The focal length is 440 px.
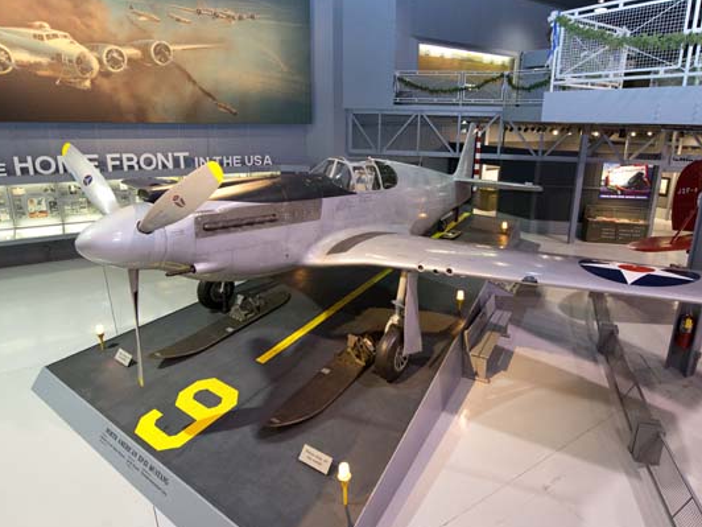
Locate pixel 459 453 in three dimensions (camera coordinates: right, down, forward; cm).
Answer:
(133, 231, 536)

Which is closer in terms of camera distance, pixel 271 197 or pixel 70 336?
pixel 271 197

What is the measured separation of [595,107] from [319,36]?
1110 cm

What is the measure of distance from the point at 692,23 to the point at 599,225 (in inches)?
393

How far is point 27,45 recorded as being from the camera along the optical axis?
11.1 meters

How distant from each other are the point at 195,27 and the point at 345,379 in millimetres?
11943

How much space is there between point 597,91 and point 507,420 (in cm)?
478

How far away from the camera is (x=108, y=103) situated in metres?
12.3

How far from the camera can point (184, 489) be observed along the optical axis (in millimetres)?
4317

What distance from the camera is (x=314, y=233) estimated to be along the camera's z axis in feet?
22.1

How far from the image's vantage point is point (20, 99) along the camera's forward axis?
37.0ft

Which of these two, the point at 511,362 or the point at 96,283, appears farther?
the point at 96,283

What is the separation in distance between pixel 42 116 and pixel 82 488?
10433mm

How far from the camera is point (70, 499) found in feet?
15.5

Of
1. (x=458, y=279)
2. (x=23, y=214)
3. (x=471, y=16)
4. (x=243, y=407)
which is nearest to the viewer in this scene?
(x=243, y=407)

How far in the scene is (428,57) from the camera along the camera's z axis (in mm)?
21451

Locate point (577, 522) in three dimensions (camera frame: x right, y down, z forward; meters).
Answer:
(2.31, 2.63, 4.44)

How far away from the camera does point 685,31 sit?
5628 millimetres

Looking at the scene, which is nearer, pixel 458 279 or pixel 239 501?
pixel 239 501

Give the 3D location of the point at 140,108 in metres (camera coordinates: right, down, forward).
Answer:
(-5.96, -4.39, 12.70)

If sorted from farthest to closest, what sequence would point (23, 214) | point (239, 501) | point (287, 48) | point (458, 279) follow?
point (287, 48) → point (23, 214) → point (458, 279) → point (239, 501)

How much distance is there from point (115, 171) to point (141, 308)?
5468 mm

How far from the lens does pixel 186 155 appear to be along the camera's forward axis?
13.7 m
